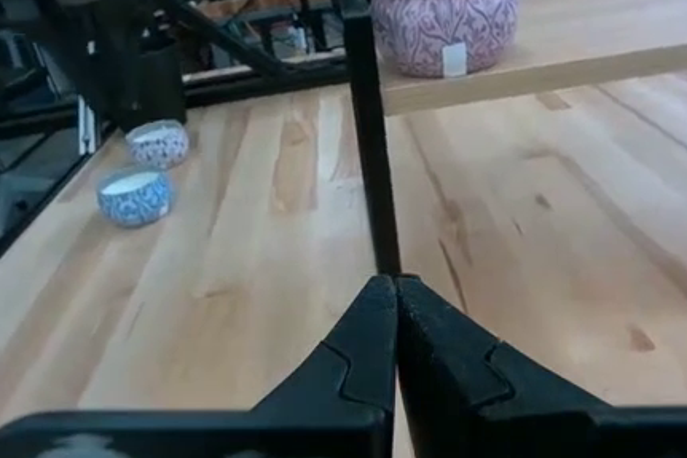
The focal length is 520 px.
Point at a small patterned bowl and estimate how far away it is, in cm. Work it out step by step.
Location: (136, 189)
Opposite edges: (101, 208), (170, 185)
Span in pixels = √((170 - 101)² + (208 - 185)²) = 73 px
Real span ≈ 6.0 cm
Depth = focal length · real span / span in pixels = 520 · 6.0 / 73 = 42.7 cm
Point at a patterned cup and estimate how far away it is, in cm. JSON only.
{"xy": [443, 8], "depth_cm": 19.5}
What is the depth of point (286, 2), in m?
1.574
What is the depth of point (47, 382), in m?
0.307
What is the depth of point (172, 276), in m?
0.381
